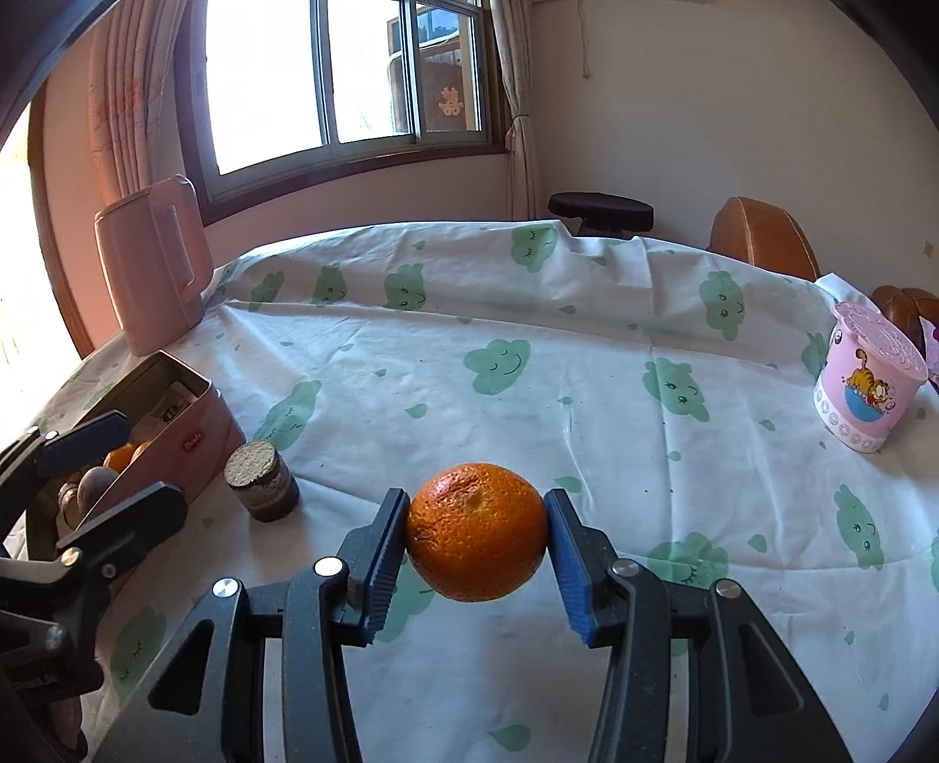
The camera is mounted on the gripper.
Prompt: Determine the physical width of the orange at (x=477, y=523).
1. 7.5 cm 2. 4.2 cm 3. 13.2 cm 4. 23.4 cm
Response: 2

